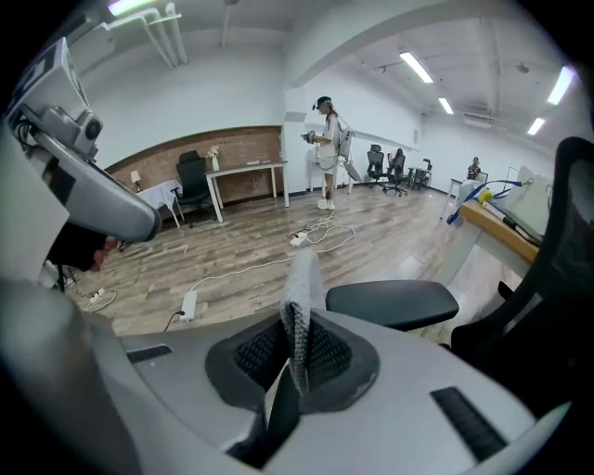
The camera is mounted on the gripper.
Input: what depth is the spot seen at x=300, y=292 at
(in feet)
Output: It's roughly 0.3ft from the lens.
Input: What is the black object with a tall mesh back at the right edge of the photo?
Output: It is an office chair.
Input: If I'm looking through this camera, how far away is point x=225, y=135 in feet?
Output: Depth: 6.4ft.
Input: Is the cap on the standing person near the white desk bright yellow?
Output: No, the cap is dark, not bright yellow.
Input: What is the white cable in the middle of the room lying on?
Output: The wood-look floor
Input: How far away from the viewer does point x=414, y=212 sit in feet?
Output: The camera is 6.9ft from point x=414, y=212.
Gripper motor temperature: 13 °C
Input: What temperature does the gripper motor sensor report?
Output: 13 °C
